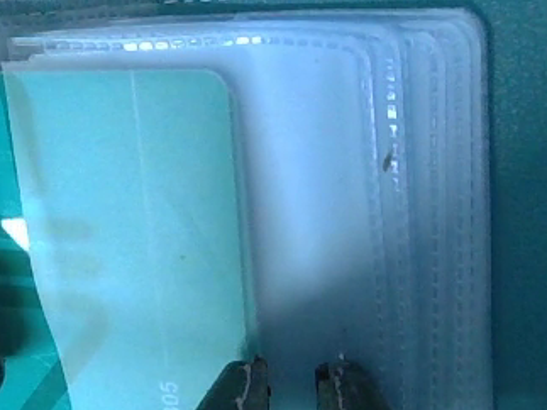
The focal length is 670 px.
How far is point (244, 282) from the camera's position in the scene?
9.0 cm

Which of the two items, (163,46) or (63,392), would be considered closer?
(163,46)

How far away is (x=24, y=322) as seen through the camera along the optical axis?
103mm

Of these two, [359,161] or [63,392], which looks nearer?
[359,161]

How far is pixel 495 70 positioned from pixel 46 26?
0.215ft

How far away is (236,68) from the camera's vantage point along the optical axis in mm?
80

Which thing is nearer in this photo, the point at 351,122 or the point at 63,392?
the point at 351,122

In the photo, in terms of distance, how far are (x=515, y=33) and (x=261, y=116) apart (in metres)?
0.03

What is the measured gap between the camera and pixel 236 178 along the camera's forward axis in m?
0.09

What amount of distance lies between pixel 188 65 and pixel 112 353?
0.04 metres

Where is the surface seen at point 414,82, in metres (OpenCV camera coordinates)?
(0.016, -0.014, 0.075)

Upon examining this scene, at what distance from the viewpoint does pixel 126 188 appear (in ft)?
0.29

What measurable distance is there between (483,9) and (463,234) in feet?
0.09

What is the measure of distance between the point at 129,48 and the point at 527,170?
5.1 cm

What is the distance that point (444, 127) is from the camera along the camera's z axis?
7.6cm

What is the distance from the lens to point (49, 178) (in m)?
0.09

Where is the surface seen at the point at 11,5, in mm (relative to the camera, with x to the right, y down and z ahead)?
(-42, -32, 105)

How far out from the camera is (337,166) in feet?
0.26

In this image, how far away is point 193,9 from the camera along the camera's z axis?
8.9cm

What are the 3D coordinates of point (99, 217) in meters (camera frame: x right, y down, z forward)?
(-0.024, 0.002, 0.092)
